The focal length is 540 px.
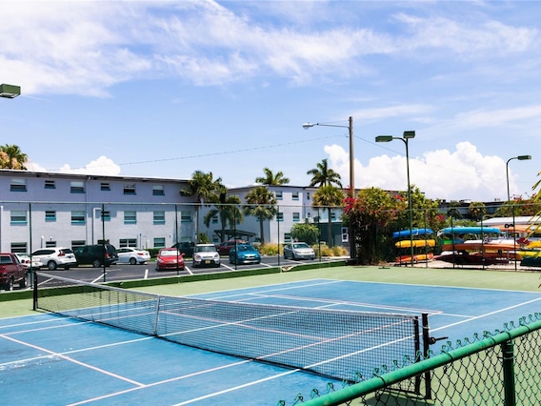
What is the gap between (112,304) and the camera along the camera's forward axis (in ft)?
59.9

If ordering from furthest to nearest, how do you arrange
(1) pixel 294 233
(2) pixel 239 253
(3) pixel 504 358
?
1. (1) pixel 294 233
2. (2) pixel 239 253
3. (3) pixel 504 358

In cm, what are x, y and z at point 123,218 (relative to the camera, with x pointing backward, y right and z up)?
(-4105, -1114, -119)

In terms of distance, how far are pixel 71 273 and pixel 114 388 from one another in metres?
21.6

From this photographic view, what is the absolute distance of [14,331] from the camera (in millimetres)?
14355

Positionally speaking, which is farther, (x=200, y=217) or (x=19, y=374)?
(x=200, y=217)

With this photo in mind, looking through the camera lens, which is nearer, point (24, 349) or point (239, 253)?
point (24, 349)

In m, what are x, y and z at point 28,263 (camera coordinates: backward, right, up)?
(-25.57, -11.42, -2.85)

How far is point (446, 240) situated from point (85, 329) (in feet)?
104

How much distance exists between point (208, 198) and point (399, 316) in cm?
5096

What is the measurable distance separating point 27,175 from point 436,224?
106 ft

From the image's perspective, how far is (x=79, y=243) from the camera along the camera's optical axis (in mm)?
37711

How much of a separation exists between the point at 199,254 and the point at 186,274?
409 cm

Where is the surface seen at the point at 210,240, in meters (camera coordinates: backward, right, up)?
(-40.45, -4.44, -2.81)

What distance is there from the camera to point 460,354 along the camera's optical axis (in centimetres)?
313

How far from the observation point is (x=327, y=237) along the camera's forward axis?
2021 inches

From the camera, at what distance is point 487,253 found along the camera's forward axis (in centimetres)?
2953

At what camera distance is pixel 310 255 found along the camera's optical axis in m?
37.3

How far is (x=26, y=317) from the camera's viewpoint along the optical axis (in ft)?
54.1

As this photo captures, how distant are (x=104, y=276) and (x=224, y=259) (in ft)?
30.9

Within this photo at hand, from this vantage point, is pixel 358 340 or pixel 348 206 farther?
pixel 348 206

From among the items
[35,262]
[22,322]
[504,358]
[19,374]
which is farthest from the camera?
[35,262]

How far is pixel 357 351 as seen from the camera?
1057 centimetres
